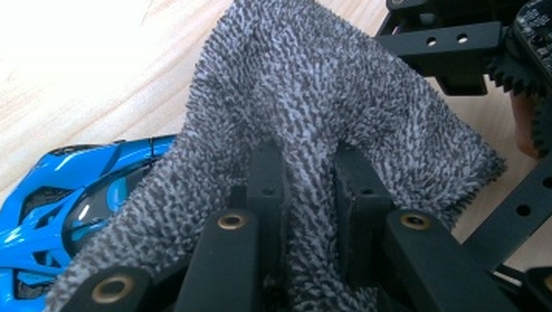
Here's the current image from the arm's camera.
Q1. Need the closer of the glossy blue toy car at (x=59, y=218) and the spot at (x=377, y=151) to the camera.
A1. spot at (x=377, y=151)

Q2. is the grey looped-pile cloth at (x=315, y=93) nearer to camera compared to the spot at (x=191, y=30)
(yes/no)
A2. Yes

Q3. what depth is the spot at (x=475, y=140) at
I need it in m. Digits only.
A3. 0.100

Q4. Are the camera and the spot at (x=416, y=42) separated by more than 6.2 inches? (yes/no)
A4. No

